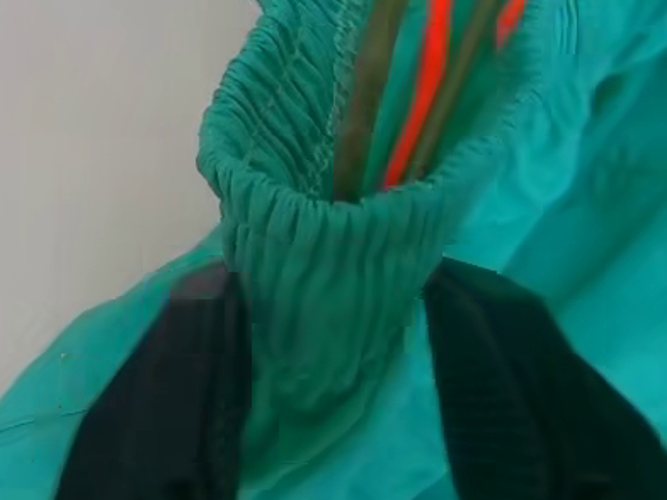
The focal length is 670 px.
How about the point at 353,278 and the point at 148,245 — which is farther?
the point at 148,245

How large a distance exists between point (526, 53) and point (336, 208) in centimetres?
4.9

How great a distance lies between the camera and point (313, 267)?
3.25 inches

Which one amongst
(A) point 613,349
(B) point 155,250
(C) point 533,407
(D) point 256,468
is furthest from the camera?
(B) point 155,250

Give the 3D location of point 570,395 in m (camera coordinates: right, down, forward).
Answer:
(0.023, 0.014, 0.068)

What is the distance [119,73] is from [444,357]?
0.713 ft

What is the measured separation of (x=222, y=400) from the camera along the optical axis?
0.235ft

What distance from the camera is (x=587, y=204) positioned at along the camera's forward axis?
14.7 centimetres

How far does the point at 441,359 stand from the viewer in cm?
8.3

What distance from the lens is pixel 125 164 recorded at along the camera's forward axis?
0.24 metres

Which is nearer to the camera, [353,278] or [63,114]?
[353,278]

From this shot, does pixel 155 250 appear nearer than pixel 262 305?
No

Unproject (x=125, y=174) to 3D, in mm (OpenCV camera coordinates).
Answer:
(-75, -27, 235)

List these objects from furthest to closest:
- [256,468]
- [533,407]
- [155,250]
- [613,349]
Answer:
[155,250] → [613,349] → [256,468] → [533,407]

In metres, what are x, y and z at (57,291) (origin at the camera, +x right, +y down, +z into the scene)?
(-0.095, 0.014, 0.224)

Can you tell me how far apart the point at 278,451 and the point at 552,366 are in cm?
4.6

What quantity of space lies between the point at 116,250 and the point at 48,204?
41 millimetres

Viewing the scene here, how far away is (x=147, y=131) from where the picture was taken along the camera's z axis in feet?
0.79

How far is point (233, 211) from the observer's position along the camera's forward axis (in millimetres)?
82

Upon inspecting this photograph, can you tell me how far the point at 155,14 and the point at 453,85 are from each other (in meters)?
0.19

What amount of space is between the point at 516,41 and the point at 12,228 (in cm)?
20.3

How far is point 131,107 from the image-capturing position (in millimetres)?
248

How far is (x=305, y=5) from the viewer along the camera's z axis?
113 mm
